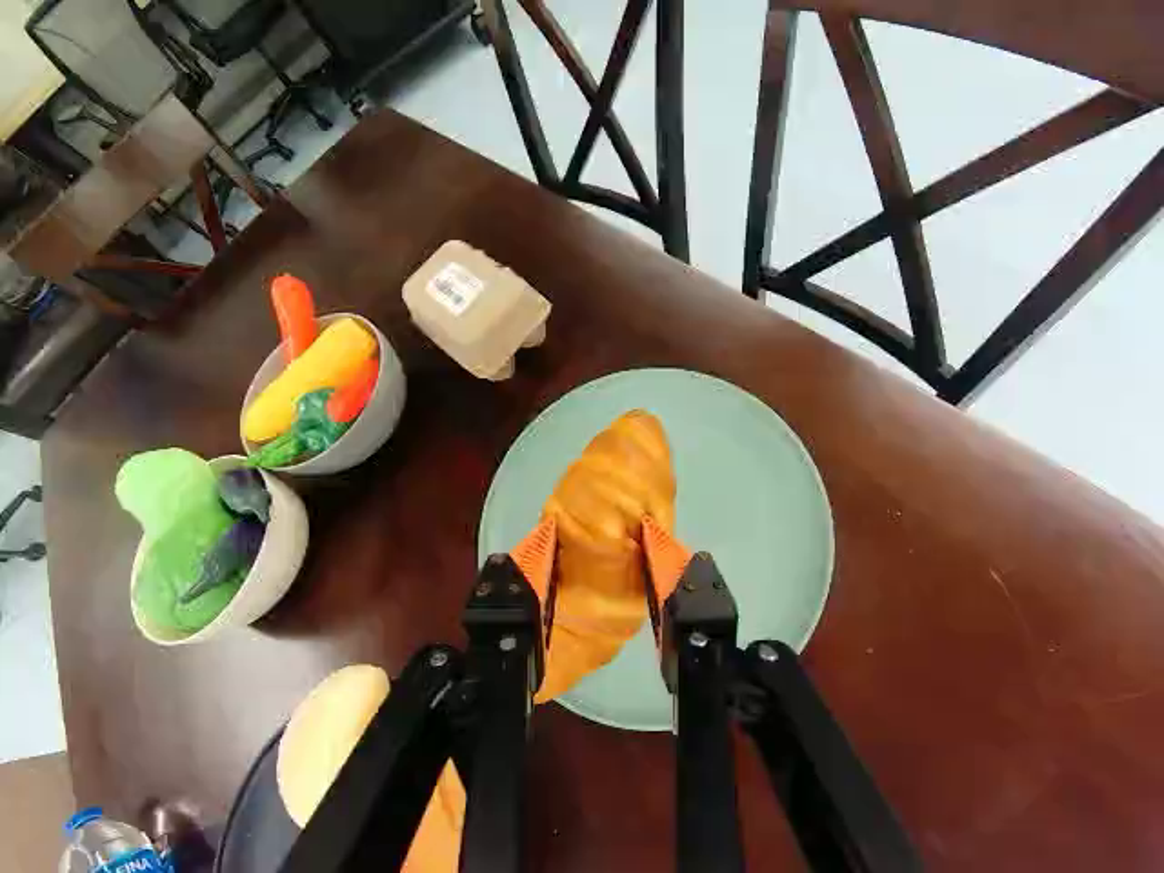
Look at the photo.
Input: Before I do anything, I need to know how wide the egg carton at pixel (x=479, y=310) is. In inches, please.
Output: 4 inches
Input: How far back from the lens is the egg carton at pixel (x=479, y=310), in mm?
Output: 375 millimetres
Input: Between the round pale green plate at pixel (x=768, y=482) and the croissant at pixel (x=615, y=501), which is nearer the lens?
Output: the croissant
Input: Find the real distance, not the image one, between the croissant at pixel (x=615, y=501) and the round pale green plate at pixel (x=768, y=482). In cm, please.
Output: 16 centimetres
